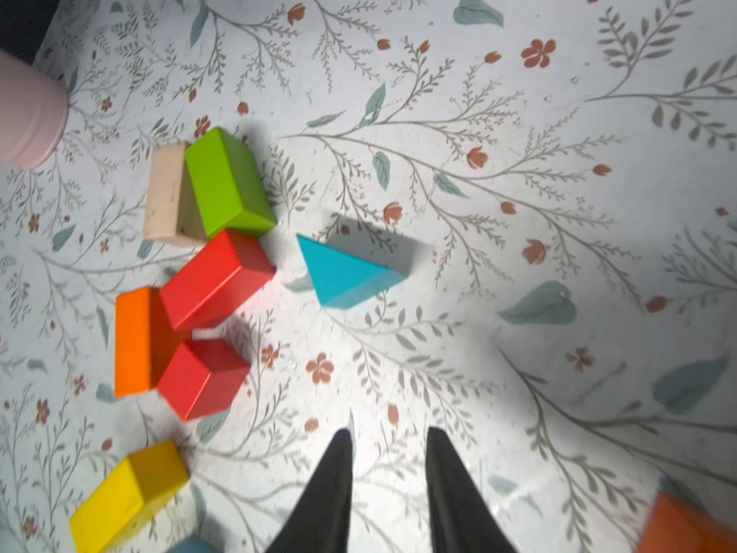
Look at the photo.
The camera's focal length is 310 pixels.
> Please say distance from gripper finger tip until the teal wedge seen at column 342, row 273.
[A] 0.05 meters
[B] 0.08 meters
[B]
